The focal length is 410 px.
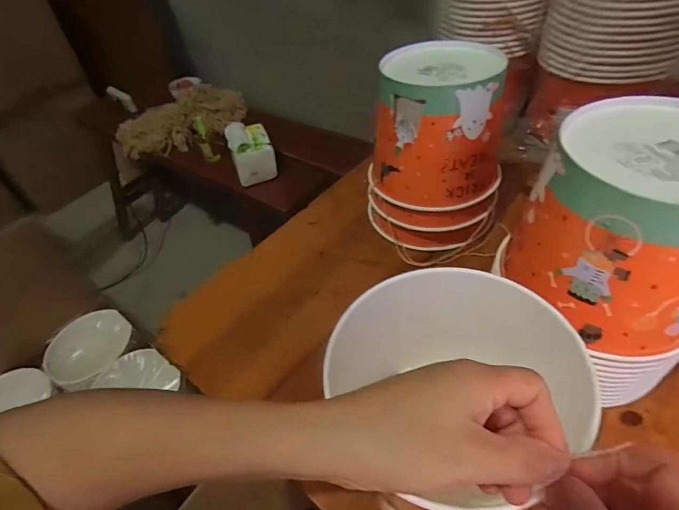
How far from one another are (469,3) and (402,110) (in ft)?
0.788

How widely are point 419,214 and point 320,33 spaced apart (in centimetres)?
87.6

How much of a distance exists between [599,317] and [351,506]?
0.240 meters

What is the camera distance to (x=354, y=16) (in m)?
1.097

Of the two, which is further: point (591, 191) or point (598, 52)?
point (598, 52)

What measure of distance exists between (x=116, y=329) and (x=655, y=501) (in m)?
0.877

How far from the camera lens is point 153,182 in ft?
4.998

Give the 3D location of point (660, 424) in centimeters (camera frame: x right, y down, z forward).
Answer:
(27.3, 14.5, 35.4)

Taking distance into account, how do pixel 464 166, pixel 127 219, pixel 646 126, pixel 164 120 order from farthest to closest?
1. pixel 127 219
2. pixel 164 120
3. pixel 464 166
4. pixel 646 126

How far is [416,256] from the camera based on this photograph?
1.665 feet

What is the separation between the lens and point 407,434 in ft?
0.602

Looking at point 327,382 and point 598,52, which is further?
point 598,52

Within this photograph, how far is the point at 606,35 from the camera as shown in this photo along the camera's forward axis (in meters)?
0.478

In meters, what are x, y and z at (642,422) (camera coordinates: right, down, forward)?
(0.260, 0.144, 0.357)

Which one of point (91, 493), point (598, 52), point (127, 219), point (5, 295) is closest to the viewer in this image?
point (91, 493)

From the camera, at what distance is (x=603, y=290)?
0.933 feet

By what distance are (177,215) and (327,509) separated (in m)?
1.576

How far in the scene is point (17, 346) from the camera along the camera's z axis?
983mm

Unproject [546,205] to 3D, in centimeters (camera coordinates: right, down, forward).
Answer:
(15.0, -3.6, 29.9)

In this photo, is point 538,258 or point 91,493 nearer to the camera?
point 91,493

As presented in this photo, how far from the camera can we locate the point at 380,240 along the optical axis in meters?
0.532

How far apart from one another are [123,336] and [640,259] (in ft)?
2.859

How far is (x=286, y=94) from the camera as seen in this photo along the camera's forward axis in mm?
1408
